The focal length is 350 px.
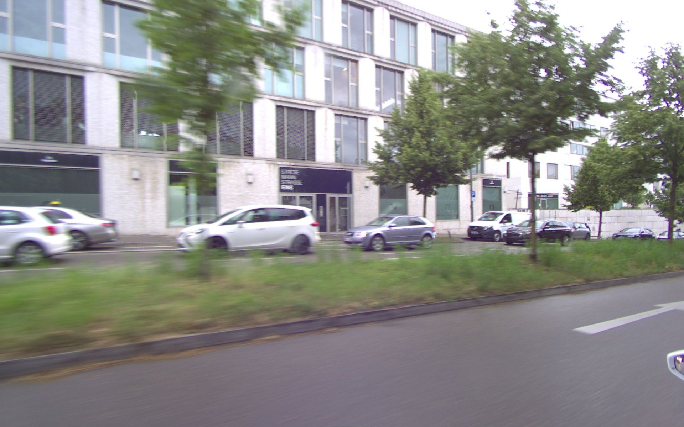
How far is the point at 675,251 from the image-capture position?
11904 mm

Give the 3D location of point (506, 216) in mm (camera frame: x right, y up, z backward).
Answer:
(10004, -43, -21638)

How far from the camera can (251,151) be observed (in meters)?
21.8

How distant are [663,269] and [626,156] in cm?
488

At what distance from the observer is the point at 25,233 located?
339 inches

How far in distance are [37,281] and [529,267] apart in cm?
891

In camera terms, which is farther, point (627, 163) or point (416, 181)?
point (416, 181)

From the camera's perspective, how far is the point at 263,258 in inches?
262

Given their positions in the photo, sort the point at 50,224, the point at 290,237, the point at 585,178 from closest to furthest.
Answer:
1. the point at 50,224
2. the point at 290,237
3. the point at 585,178

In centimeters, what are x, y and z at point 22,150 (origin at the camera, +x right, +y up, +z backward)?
(-1487, 292, -1622)

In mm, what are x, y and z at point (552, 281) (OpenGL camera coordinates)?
(4539, -1382, -7669)

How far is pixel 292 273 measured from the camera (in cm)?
617

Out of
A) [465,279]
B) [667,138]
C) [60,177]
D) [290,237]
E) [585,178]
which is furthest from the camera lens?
[585,178]

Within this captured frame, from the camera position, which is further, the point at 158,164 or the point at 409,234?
the point at 158,164

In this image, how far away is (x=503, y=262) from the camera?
8.01 metres

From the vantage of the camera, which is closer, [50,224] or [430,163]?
[50,224]

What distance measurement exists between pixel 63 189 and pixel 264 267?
16.3 meters

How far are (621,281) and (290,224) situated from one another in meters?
9.36

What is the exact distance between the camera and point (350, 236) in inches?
547

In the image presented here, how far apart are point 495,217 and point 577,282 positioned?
1394 cm

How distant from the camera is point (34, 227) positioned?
28.6ft

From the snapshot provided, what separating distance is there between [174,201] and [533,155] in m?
17.6

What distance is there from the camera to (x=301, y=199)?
25564 millimetres
